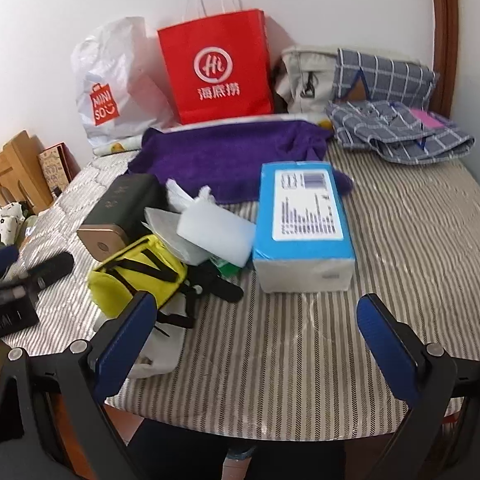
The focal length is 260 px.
What does the blue tissue box measure across in inches? Answer in JSON.

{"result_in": 3.5}

How far away from the viewer does the striped bed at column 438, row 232 sit in inches? Answer in JSON.

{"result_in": 11.2}

